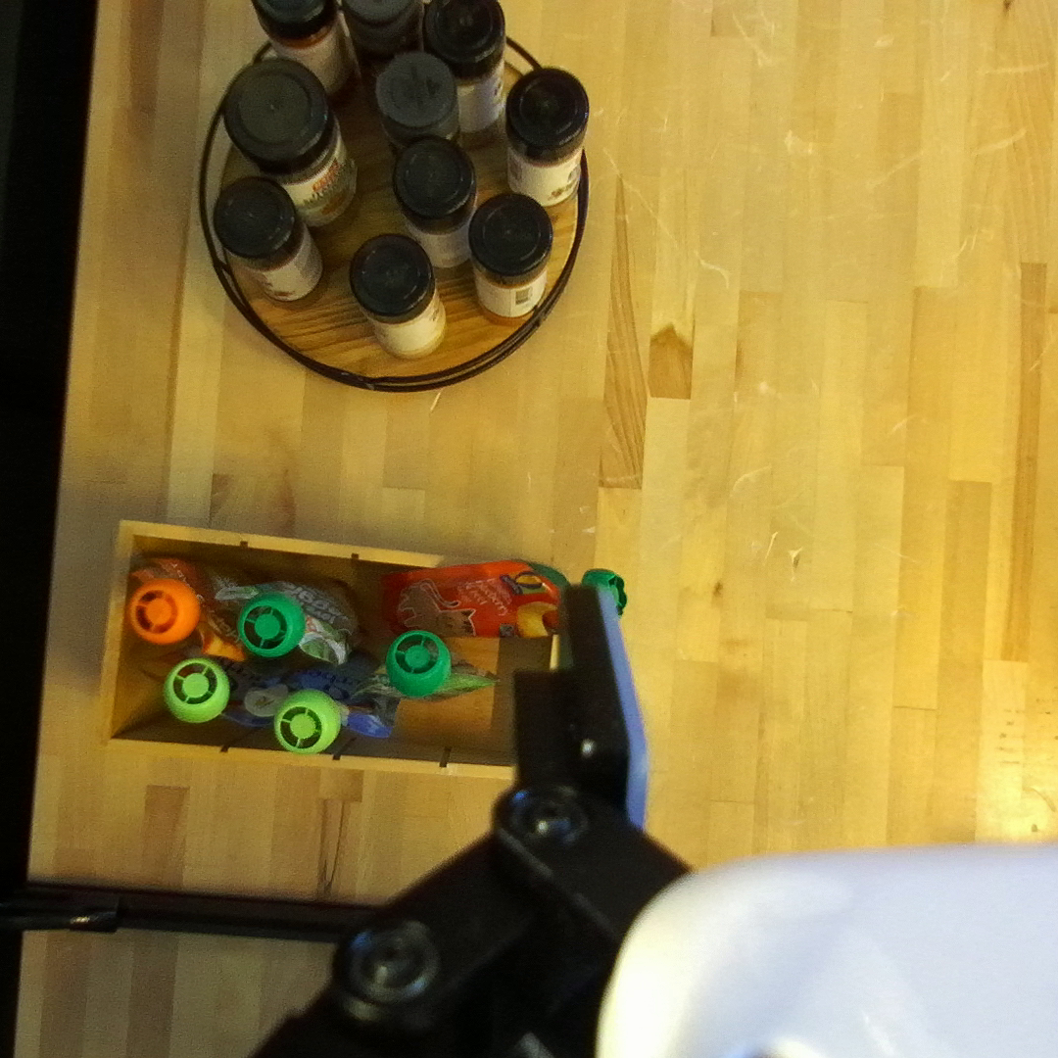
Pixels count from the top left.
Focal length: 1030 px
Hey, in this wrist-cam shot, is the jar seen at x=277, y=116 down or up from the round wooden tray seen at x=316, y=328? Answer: up
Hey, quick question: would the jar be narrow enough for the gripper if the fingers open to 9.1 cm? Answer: yep
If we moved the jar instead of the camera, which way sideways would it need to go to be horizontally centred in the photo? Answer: right
